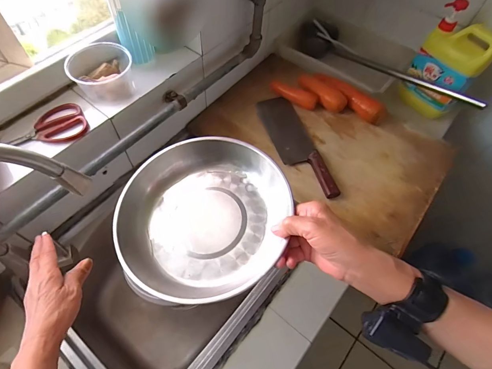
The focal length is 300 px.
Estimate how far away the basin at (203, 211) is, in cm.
43.1
